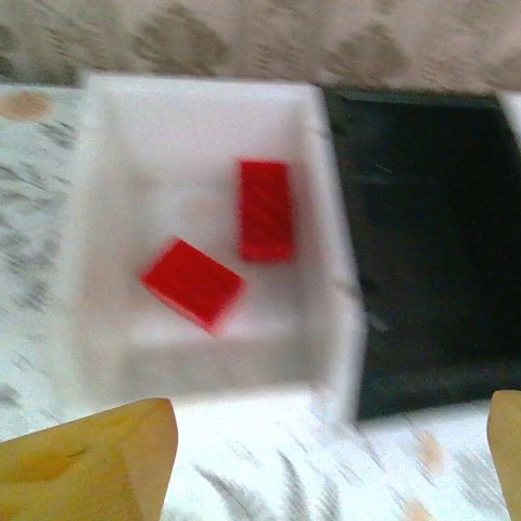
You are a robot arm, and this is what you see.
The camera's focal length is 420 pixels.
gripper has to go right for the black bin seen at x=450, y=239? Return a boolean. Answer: true
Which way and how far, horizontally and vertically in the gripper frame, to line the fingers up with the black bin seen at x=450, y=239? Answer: 0.088 m to the right, 0.045 m down
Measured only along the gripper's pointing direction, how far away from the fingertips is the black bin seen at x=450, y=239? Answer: 0.208 m
